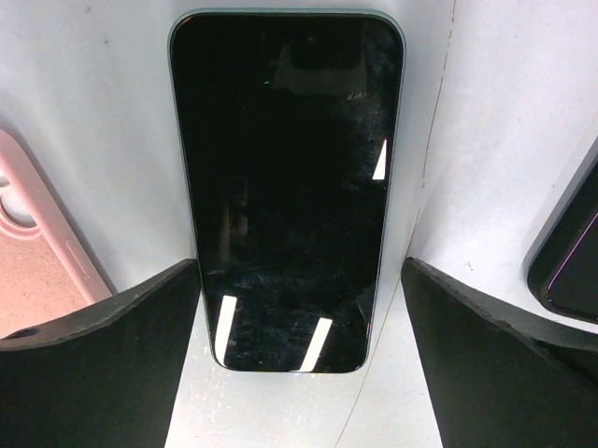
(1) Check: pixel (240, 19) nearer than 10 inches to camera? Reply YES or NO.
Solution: YES
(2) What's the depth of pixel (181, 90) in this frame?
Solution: about 4.6 inches
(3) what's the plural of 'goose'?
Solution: geese
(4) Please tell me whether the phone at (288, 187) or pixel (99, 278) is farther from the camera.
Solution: pixel (99, 278)
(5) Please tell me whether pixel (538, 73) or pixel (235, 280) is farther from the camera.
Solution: pixel (235, 280)
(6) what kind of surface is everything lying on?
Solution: a plain whitish surface
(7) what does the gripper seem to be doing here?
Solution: it looks like it's lining up to pick up the phone between its fingers.
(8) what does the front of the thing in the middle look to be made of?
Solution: shiny dark glass
